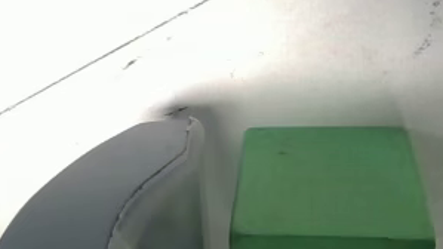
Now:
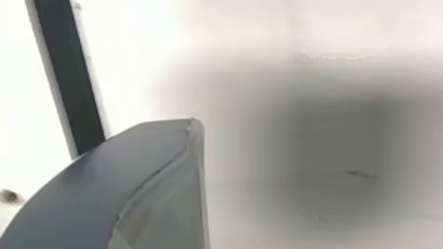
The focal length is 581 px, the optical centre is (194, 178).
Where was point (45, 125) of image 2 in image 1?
out of view
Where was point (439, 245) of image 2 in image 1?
out of view
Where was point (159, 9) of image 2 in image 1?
out of view
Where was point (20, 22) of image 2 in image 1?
out of view
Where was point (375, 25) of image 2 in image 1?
out of view
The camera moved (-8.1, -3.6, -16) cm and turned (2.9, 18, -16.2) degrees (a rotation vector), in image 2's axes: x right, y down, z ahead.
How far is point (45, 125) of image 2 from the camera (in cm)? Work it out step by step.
Same point in image 1: out of view, so can't triangulate
Depth by eye: about 27.8 cm
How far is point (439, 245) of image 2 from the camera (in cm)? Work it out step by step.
Same point in image 1: out of view, so can't triangulate
Depth by eye: about 30.2 cm
